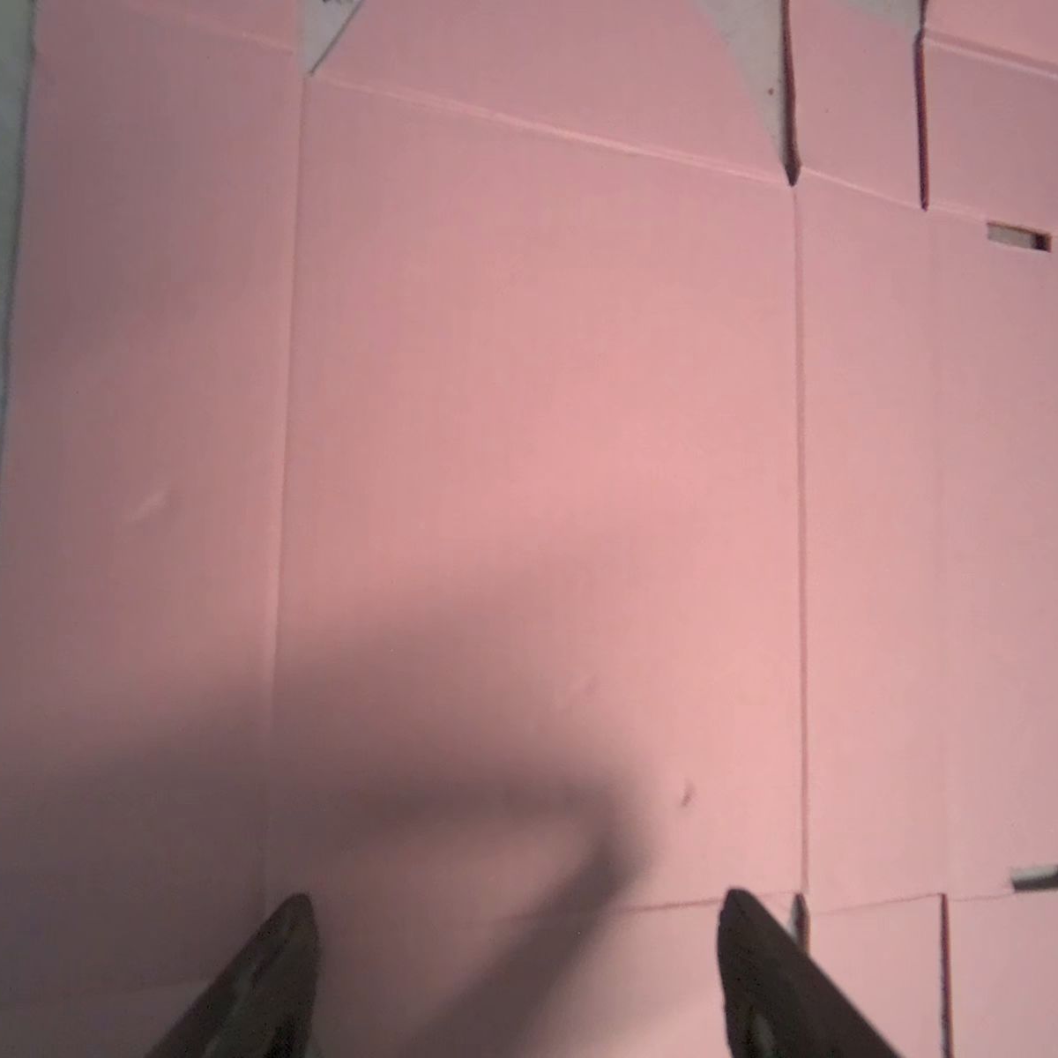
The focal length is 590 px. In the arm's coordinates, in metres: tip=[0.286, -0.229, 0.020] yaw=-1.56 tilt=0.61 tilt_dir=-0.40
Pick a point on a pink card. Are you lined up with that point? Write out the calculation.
Pink card: pixel (534, 459)
Where the gripper would land if lowered vertically: (489, 887)
Gap right in the picture ~ 0.009 m
Gap up in the picture ~ 0.073 m
Picture right, in the arm's axes = (cos(yaw), sin(yaw)) = (cos(-1.56), sin(-1.56)) = (0.011, -1.000)
Picture up, in the arm's axes = (-sin(yaw), cos(yaw)) = (1.000, 0.011)
Move = gap right * picture right + gap up * picture up = 0.009 * (0.011, -1.000) + 0.073 * (1.000, 0.011) = (0.073, -0.008) m
Goal = tip + move = (0.286, -0.229) + (0.073, -0.008) = (0.359, -0.237) m
Length of the move = sqrt(0.073**2 + (-0.008)**2) = 0.073 m
Lined up (within 0.02 m)? 0.073 >= 0.02, so no
